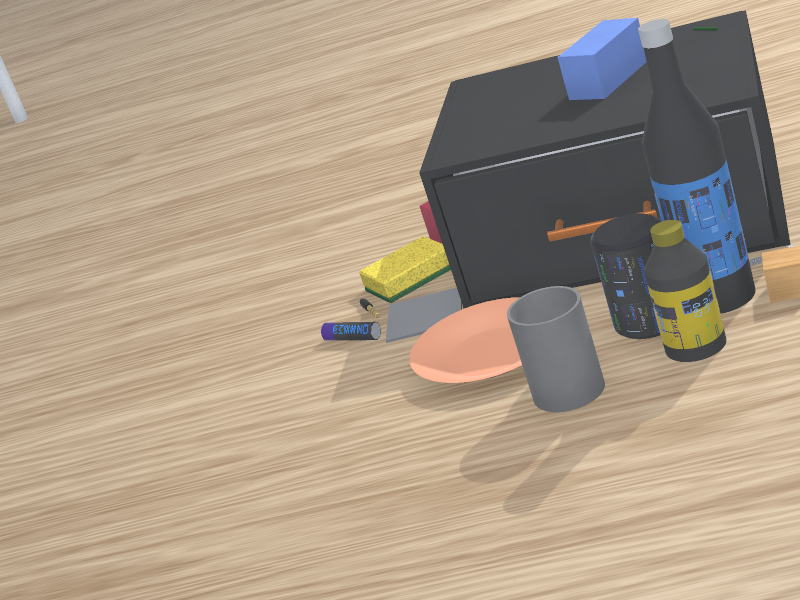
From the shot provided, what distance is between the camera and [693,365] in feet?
4.699

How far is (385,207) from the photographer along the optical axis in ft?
6.652

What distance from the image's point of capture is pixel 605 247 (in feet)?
4.810

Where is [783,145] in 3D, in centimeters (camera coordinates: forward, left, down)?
(181.1, -46.9, -18.9)

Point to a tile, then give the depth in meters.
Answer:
(420,314), 1.700 meters

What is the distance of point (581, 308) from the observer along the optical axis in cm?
140.7

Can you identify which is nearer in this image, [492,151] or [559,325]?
[559,325]

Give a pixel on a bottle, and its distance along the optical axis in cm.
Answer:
(683, 295), 140.6 cm

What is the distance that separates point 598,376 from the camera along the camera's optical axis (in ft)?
4.704

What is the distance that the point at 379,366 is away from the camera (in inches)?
64.06

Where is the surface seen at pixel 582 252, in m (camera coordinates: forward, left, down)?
(1.615, -0.199, -0.052)

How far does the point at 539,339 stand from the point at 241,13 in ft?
6.763

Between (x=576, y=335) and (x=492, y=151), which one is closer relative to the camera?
(x=576, y=335)

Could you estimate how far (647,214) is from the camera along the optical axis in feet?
4.916

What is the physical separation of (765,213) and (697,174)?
0.528 feet

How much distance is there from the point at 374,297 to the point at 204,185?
25.34 inches

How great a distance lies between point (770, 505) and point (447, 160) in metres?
0.578

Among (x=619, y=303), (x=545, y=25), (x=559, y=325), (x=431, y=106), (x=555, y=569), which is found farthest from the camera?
(x=545, y=25)

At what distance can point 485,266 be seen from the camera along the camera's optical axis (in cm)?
164.1
